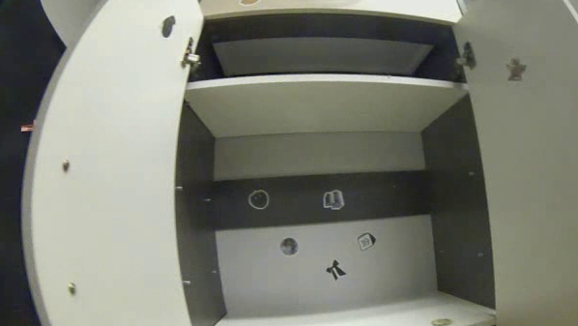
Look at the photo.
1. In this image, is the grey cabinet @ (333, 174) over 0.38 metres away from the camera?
yep
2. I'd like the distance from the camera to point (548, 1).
0.241 metres
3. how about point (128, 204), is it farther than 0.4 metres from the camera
nope
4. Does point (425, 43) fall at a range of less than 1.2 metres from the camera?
yep
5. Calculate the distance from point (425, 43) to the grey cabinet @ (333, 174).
0.393 metres
